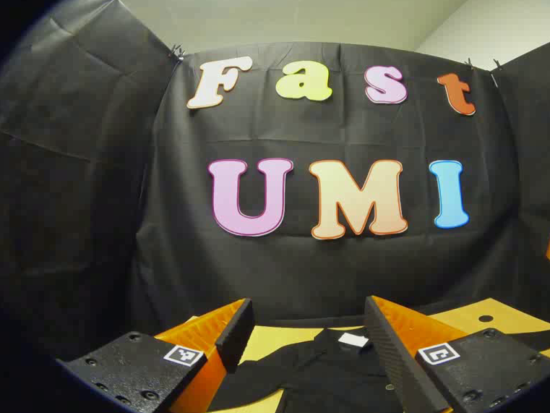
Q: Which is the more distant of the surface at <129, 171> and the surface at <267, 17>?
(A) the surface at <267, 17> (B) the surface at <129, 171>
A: A
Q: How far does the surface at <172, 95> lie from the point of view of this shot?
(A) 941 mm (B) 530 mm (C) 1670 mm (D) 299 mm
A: A
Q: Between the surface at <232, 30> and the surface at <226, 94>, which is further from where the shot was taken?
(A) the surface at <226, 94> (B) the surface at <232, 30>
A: B
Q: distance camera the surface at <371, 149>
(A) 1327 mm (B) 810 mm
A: B
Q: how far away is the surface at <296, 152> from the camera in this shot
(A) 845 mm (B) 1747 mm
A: A
